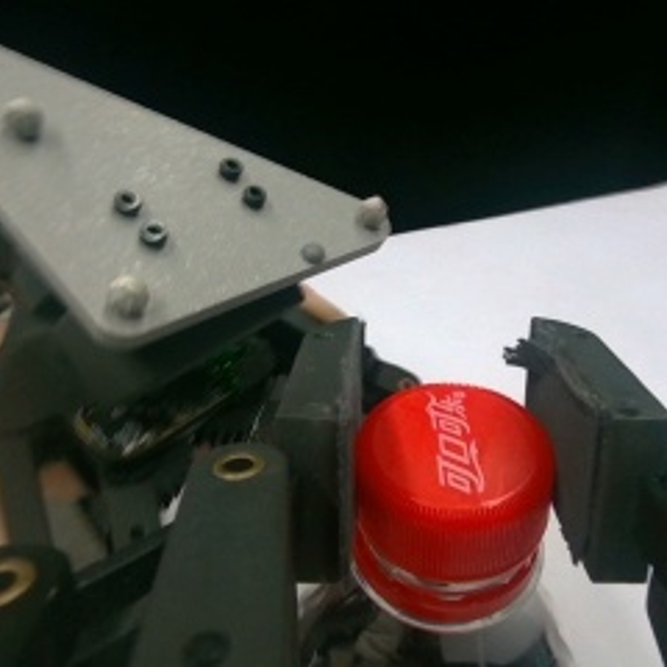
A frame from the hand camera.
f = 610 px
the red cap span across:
2.6 centimeters
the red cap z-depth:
8.2 centimeters
